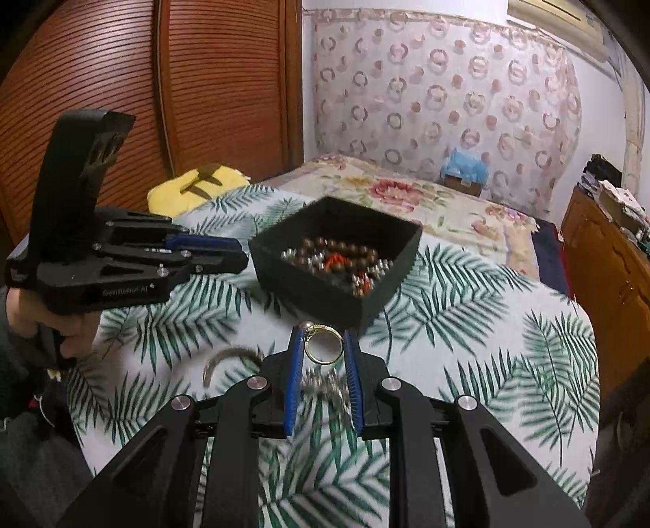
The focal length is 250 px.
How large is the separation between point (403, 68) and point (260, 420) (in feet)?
7.269

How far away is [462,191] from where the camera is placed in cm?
154.8

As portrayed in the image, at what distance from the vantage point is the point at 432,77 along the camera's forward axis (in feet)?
4.383

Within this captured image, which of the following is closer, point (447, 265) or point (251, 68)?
point (447, 265)

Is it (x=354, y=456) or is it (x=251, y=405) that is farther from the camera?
(x=354, y=456)

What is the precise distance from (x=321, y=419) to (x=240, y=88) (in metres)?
1.238

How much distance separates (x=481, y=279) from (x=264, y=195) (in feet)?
1.265

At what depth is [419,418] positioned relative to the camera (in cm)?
6.1

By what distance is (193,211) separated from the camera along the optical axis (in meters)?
0.416

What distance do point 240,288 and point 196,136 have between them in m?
0.884

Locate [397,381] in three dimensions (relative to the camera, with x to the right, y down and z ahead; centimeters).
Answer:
(2.5, 3.7, 7.8)

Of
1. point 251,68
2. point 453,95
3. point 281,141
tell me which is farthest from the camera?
point 453,95

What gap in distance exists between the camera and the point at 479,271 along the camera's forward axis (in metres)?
0.273

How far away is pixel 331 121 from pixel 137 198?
184.9cm

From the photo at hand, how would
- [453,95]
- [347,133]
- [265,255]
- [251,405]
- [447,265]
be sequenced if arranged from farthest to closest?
1. [347,133]
2. [453,95]
3. [447,265]
4. [265,255]
5. [251,405]

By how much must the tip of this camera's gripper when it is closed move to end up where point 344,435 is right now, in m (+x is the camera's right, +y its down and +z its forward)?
(0.013, 0.077, 0.021)

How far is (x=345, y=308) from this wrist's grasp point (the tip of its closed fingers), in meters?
0.063

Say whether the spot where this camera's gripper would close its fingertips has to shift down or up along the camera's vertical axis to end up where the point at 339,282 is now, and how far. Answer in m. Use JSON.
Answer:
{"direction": "up", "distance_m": 0.028}

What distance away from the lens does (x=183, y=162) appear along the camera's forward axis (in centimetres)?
80.3

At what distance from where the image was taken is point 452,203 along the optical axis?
3.536ft

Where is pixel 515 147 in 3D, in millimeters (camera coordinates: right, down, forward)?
(1463, -968, 1298)

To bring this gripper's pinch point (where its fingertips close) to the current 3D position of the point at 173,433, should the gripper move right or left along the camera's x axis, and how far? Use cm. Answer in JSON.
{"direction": "left", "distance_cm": 4.4}

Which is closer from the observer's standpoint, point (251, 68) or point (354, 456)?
point (354, 456)

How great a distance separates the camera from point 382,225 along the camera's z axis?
0.893 feet

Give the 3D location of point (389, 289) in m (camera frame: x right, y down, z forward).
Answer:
(0.060, 0.014, 0.222)

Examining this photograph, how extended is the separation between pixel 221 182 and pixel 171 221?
61.7cm

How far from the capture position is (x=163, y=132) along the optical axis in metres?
0.681
